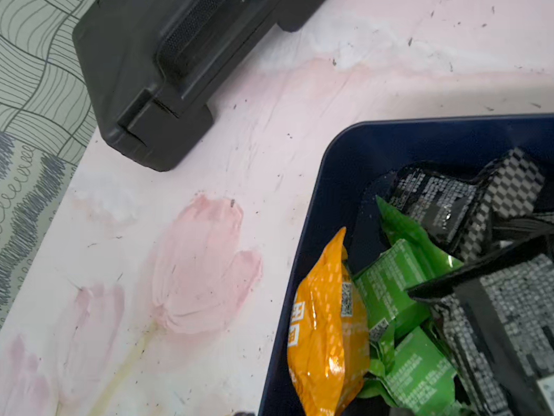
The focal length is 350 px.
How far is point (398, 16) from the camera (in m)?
0.253
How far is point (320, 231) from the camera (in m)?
0.185
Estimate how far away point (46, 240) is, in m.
0.399
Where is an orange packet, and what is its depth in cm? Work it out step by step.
Position in the image: (328, 332)
Edge pixels: (287, 346), (368, 343)
Apparent size = √((368 − 287)² + (346 − 343)²) = 81 px
True size ≈ 3.6 cm
Distance = focal length × true size ÷ apparent size = 350 × 3.6 ÷ 81 = 15.6 cm
